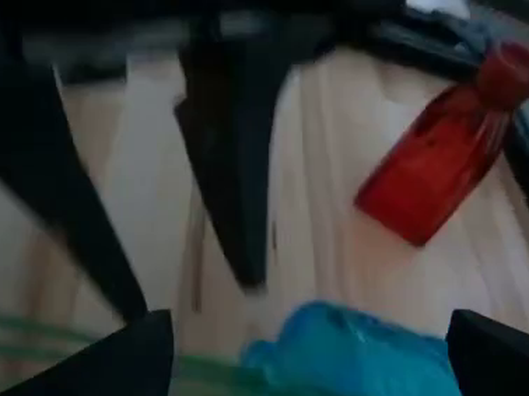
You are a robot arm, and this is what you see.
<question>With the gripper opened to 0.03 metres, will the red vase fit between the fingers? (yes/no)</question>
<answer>No.</answer>
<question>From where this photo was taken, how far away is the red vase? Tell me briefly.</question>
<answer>Looking through the camera, the red vase is about 0.240 metres away.</answer>
